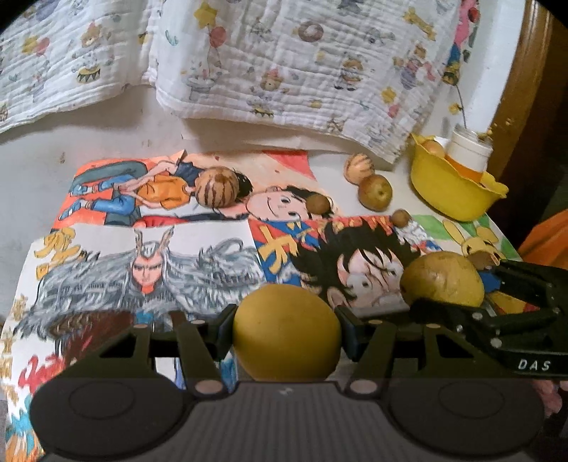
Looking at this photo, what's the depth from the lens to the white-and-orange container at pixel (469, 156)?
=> approximately 35.0 centimeters
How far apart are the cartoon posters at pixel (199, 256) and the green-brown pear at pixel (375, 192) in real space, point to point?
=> approximately 24.5 centimeters
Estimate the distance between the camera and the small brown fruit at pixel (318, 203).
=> approximately 32.8 centimeters
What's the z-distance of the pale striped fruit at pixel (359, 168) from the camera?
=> approximately 40.0 centimeters
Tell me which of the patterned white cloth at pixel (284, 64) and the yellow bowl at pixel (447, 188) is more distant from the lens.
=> the yellow bowl
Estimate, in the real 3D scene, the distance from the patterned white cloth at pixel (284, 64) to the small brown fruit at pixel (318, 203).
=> approximately 19.5 centimeters
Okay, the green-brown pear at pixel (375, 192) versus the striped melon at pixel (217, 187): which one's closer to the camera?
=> the striped melon
